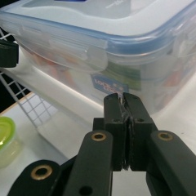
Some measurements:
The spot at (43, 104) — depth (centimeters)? 47.9 cm
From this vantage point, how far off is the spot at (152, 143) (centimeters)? 6.8 cm
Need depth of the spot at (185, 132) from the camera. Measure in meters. 0.304 m
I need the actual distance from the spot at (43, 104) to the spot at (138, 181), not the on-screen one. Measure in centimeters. 31.2 cm
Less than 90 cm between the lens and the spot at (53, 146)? yes
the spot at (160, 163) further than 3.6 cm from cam yes
